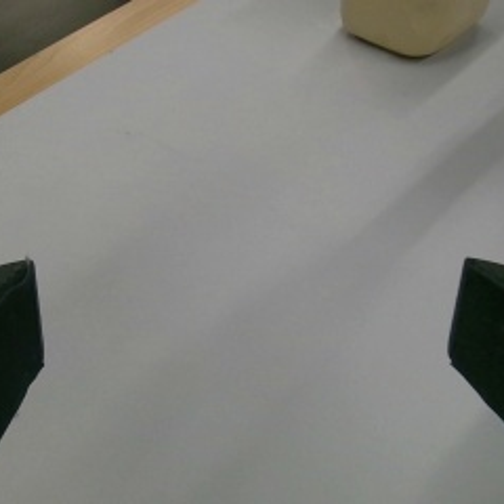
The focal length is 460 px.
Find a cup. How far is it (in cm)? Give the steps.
Location: (412, 22)
Edges: (343, 29), (467, 29)
Apparent size = 467 - 343 = 124 px
Actual size ≈ 8.2 cm
Distance = focal length · actual size / apparent size = 460 · 8.2 / 124 = 30.4 cm
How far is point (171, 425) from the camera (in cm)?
20.2
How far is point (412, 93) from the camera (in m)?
0.300
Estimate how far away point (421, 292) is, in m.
0.219
